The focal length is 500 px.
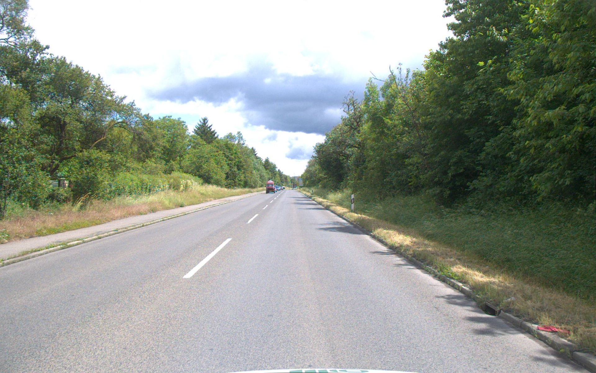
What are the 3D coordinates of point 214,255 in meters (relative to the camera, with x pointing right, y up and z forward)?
(-1.92, -1.50, 10.88)

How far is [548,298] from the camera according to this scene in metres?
6.29

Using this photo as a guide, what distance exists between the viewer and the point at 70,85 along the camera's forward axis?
1069 inches

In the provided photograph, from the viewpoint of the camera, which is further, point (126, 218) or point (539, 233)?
point (126, 218)

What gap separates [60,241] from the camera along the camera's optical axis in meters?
15.1

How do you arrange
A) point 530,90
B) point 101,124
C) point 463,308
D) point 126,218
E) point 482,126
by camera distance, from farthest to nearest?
point 101,124
point 126,218
point 482,126
point 530,90
point 463,308

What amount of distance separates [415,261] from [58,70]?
79.5ft

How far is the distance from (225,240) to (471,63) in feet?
36.5

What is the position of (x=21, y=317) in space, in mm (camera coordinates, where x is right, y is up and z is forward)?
(-3387, -1535, 6035)

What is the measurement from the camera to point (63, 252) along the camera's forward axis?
12.7 metres

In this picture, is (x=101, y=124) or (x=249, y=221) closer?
(x=249, y=221)

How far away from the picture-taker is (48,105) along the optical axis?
26.4m

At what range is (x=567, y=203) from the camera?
495 inches

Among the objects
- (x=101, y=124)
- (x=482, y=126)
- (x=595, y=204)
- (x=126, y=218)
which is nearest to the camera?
(x=595, y=204)

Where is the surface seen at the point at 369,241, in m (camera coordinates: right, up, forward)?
(1.91, -1.58, 14.26)

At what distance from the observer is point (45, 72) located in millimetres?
25444

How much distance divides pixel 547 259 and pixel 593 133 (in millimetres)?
3887

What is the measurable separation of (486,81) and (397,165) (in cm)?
1555

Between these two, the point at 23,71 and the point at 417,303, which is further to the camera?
the point at 23,71

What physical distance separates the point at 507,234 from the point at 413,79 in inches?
490

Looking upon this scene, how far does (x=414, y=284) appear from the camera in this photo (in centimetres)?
792

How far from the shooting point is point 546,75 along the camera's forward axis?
46.4ft

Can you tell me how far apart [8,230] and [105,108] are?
14410 millimetres
